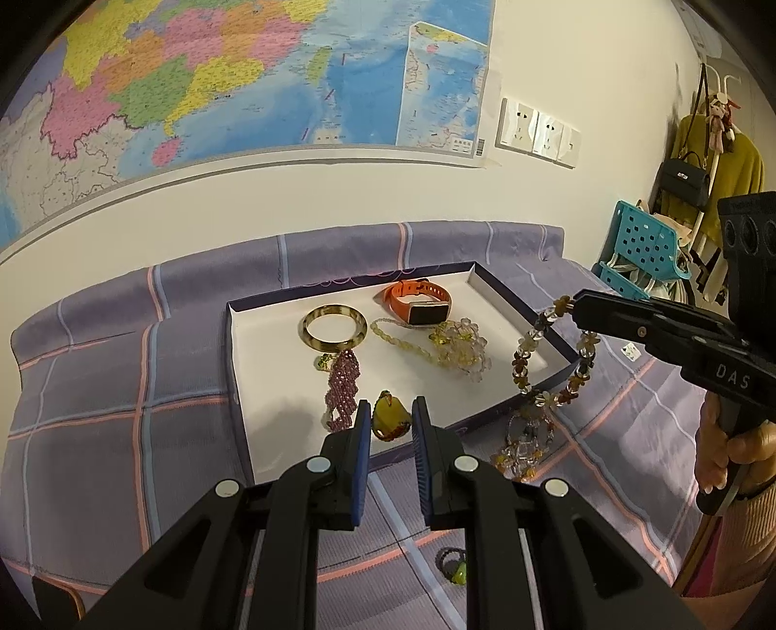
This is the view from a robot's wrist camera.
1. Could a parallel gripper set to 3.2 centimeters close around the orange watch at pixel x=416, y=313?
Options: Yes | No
No
